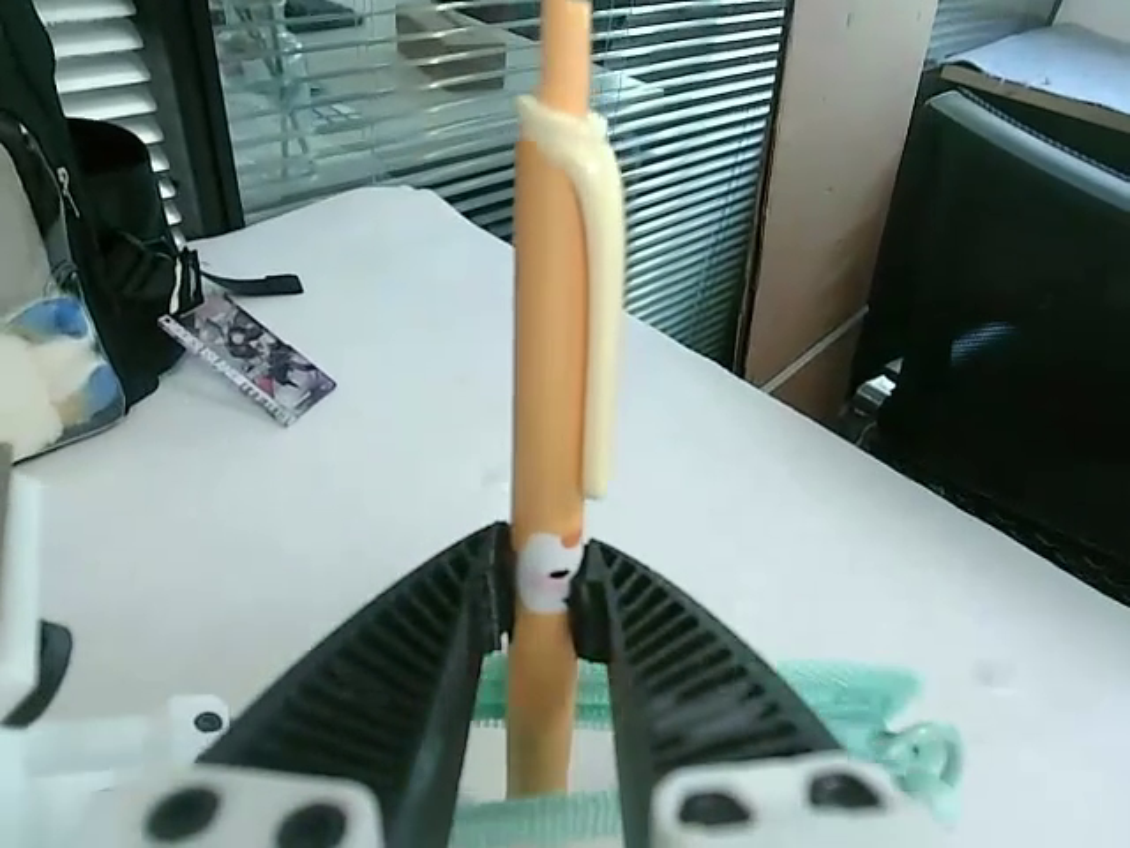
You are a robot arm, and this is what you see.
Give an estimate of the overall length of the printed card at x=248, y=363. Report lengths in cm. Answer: Roughly 9.4 centimeters.
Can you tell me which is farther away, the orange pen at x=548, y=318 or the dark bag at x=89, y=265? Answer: The dark bag is the farther one.
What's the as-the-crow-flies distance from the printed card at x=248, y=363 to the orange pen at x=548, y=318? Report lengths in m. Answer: Straight line: 0.440 meters.
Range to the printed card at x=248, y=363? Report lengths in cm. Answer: The camera is 50.3 centimeters from the printed card at x=248, y=363.
